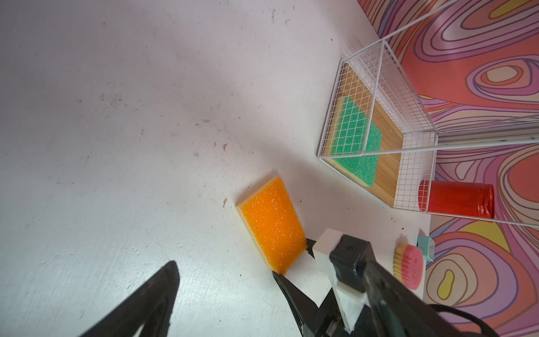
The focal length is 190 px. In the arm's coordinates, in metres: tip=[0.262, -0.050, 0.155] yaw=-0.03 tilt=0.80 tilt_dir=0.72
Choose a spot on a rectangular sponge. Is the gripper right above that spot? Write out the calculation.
Rectangular sponge: at (266, 211)
Spot straight below the gripper: (193, 219)
Offset right in the image ≈ 0.088 m
Offset up in the image ≈ 0.001 m
Image right, in the arm's axes = (cos(yaw), sin(yaw)) = (cos(-0.03), sin(-0.03)) = (1.000, -0.030)
Image up, in the arm's axes = (-sin(yaw), cos(yaw)) = (0.030, 1.000)
Move = offset right * image right + offset up * image up = 0.088 * (1.000, -0.030) + 0.001 * (0.030, 1.000) = (0.088, -0.002) m
New position = tip + move = (0.262, -0.050) + (0.088, -0.002) = (0.350, -0.052) m
Distance to move = sqrt(0.088^2 + (-0.002)^2) = 0.088 m
Lined up (within 0.02 m)? 0.088 >= 0.02, so no
